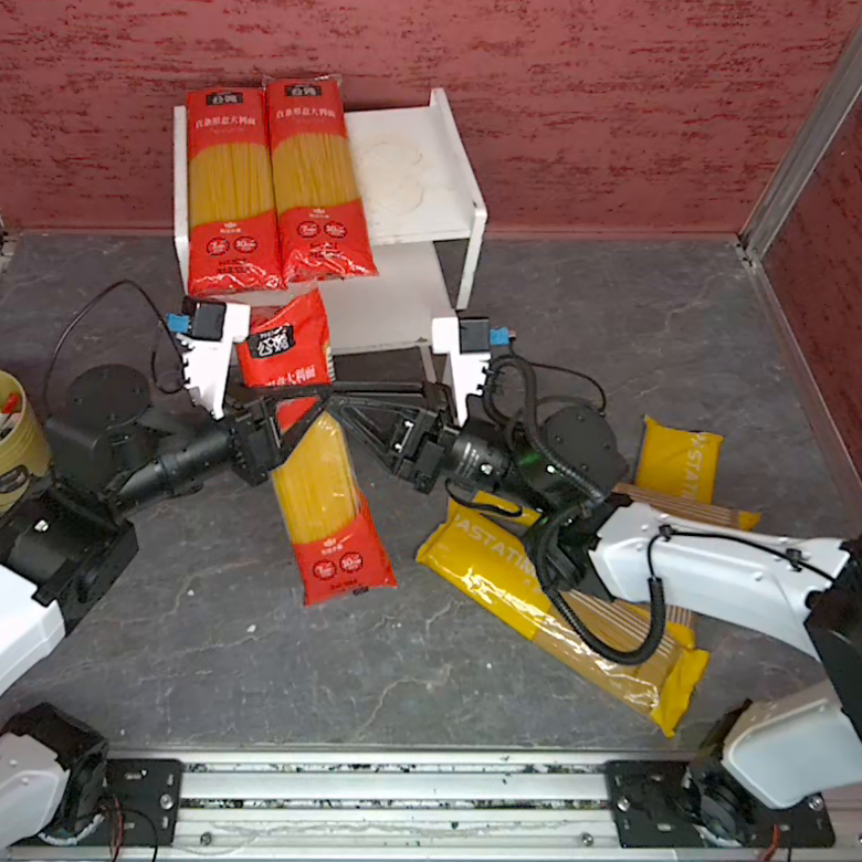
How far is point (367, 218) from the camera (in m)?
0.78
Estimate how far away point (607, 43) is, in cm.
100.7
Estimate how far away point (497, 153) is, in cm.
113.5
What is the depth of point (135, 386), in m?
0.55
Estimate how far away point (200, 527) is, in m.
0.94
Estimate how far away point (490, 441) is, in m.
0.65
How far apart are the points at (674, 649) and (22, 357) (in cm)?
86.9
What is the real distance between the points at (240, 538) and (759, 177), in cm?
90.7
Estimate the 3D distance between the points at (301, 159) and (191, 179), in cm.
11.0
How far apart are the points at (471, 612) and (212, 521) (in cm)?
31.1
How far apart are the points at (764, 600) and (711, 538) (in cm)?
6.2
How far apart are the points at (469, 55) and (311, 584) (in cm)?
66.9
